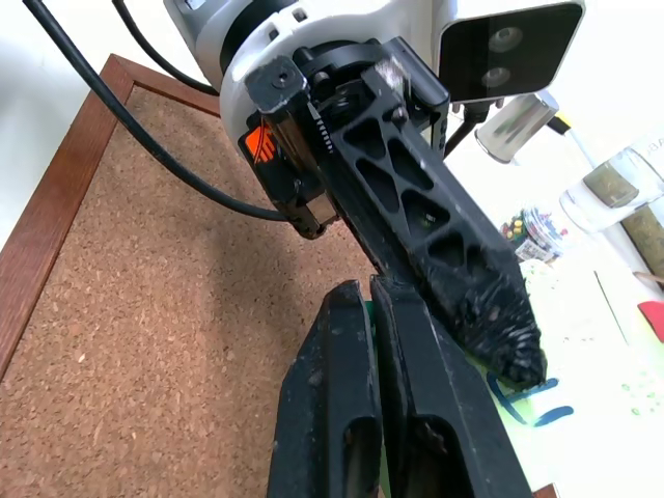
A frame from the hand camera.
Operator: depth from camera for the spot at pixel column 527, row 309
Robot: 8.8 centimetres
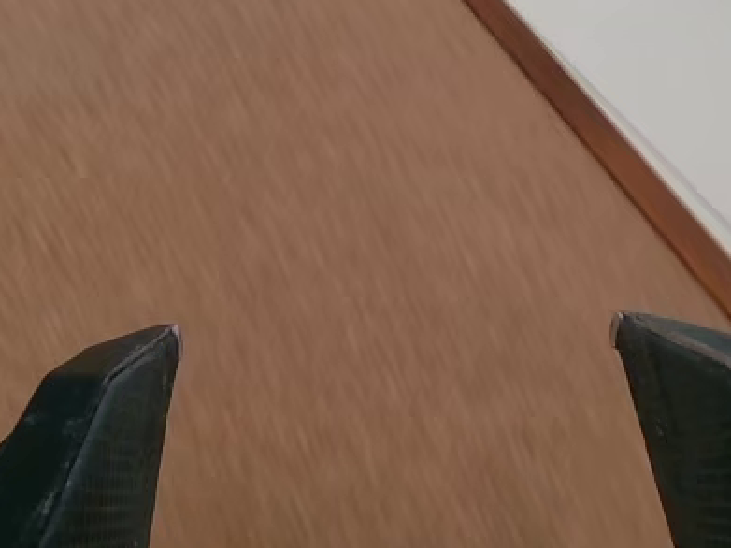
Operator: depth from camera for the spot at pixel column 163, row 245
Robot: 22.8 centimetres
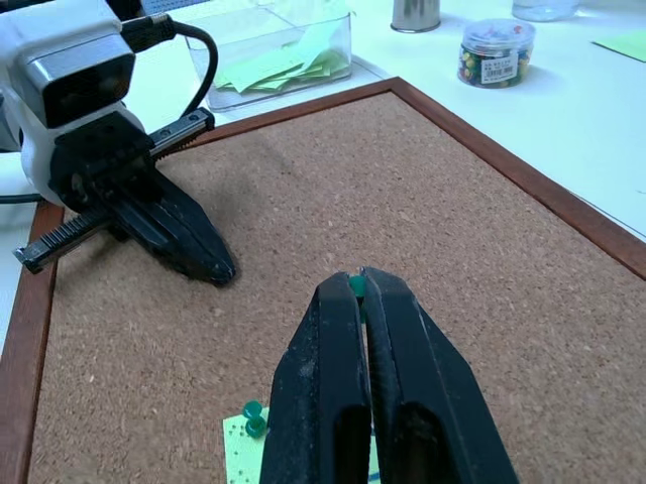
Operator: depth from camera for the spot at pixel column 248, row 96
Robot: 38.1 centimetres
